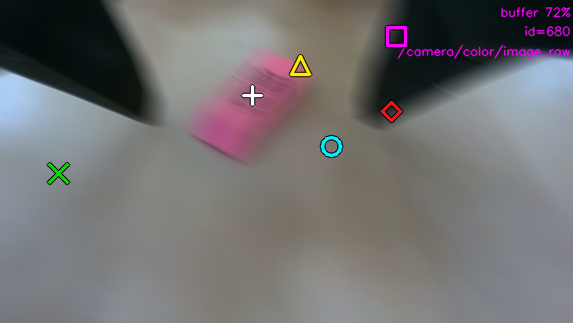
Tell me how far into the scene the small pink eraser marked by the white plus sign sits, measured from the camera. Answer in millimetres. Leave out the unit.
112
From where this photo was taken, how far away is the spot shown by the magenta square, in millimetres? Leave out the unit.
82
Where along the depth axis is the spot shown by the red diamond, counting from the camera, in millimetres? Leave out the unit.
91
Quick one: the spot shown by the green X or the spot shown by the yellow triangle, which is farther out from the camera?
spot shown by the yellow triangle
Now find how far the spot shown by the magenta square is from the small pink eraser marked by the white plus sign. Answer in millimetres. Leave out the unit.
55
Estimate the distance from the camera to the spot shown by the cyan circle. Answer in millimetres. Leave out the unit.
107
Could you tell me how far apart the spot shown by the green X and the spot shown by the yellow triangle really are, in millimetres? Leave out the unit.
98
